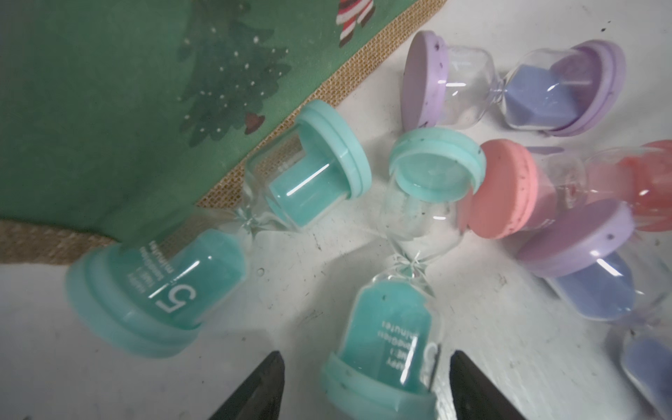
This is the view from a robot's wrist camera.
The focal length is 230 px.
(1) tool tip to the teal hourglass at x=171, y=291, in tool frame
Solution: 58 millimeters to the left, 34 millimeters up and 4 millimeters back from the fingertips.
